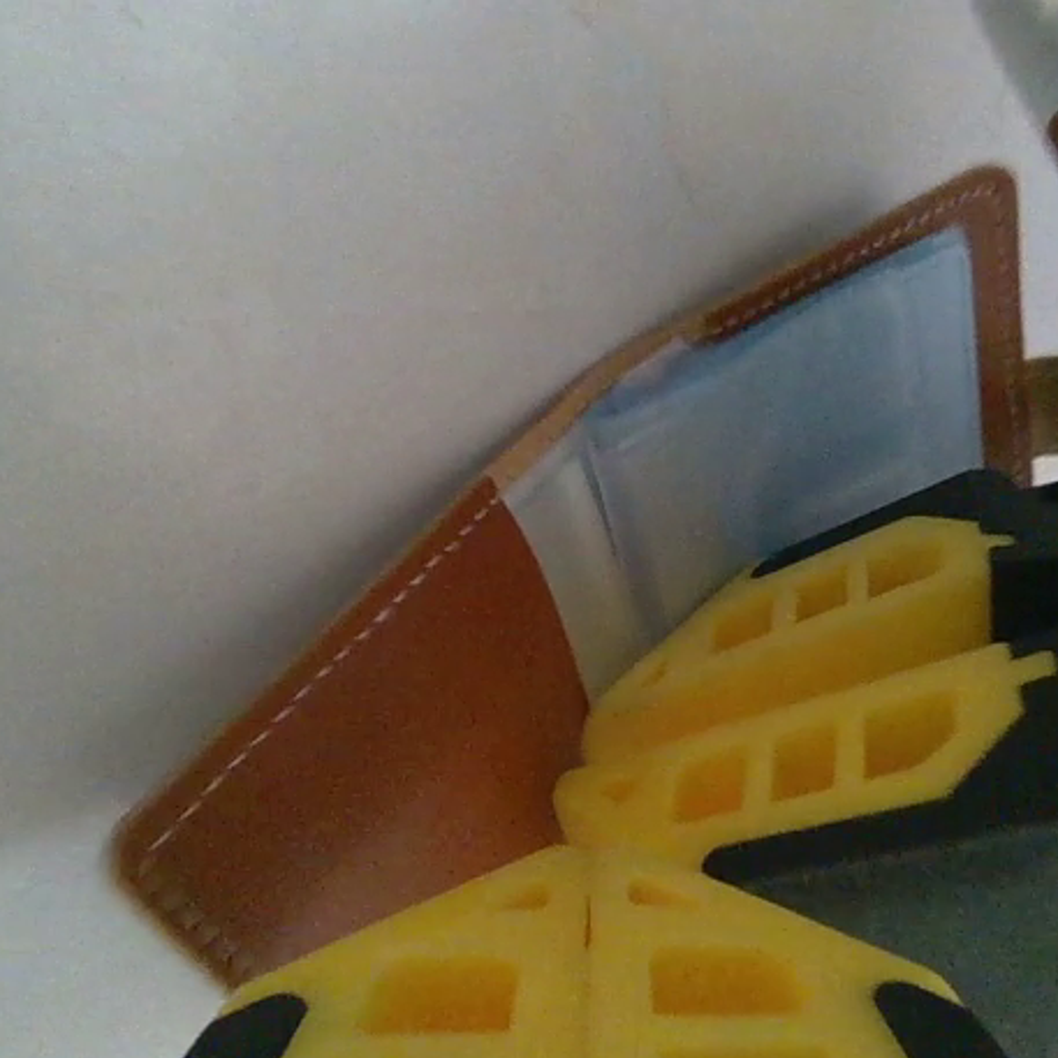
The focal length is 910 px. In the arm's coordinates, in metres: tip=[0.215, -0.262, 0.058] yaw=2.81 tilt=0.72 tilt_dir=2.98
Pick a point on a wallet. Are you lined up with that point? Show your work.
Wallet: pixel (392, 769)
Going straight down, the gripper lands at: (425, 766)
Offset right in the image ≈ -0.004 m
Offset up in the image ≈ 0.002 m
Image right, in the arm's axes = (cos(yaw), sin(yaw)) = (cos(2.81), sin(2.81)) = (-0.946, 0.326)
Image up, in the arm's axes = (-sin(yaw), cos(yaw)) = (-0.326, -0.946)
Move = offset right × image right + offset up × image up = -0.004 × (-0.946, 0.326) + 0.002 × (-0.326, -0.946) = (0.003, -0.003) m
New position = tip + move = (0.215, -0.262) + (0.003, -0.003) = (0.218, -0.265) m
Distance to move = √(0.003² + (-0.003)²) = 0.004 m
Lined up (within 0.02 m)? 0.004 < 0.02, so yes
